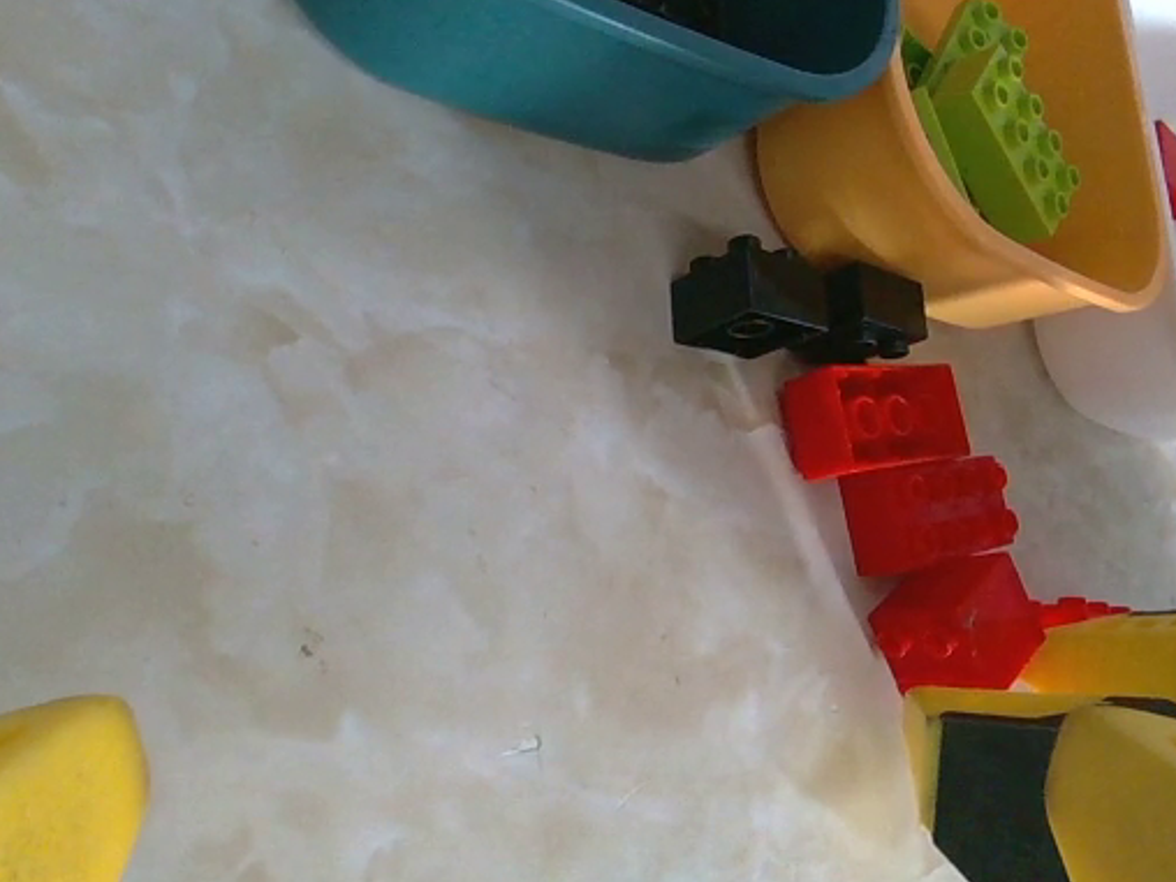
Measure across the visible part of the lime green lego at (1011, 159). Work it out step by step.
True size ≈ 7.0 cm
Opposite edges: (961, 60), (1050, 235)
Size in pixels = sqrt((1050 - 961)^2 + (235 - 60)^2) = 196 px
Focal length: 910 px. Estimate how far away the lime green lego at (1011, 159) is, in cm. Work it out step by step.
Distance from the camera = focal length * true size / size in pixels = 910 * 7.0 / 196 = 32.5 cm
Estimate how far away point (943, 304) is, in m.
0.311
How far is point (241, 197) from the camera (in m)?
0.198
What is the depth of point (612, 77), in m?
0.208
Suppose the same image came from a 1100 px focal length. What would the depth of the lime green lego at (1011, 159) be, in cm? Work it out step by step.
Distance from the camera = focal length * true size / size in pixels = 1100 * 7.0 / 196 = 39.3 cm
